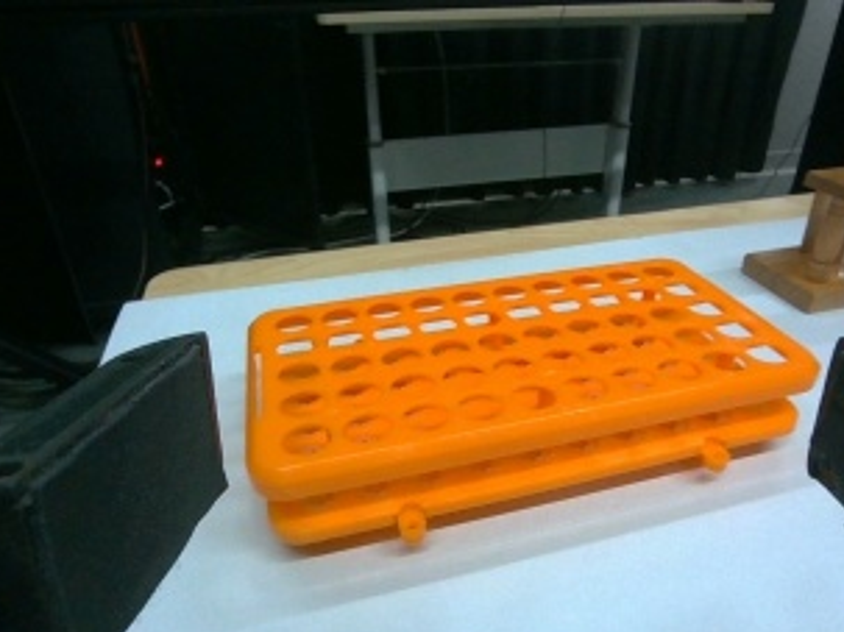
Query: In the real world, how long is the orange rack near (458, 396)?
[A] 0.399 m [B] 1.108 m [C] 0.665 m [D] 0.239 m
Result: [D]
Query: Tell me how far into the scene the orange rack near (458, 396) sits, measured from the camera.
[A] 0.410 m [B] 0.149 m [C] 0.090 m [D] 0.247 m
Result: [D]
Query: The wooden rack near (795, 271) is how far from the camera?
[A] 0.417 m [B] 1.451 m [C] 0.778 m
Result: [A]
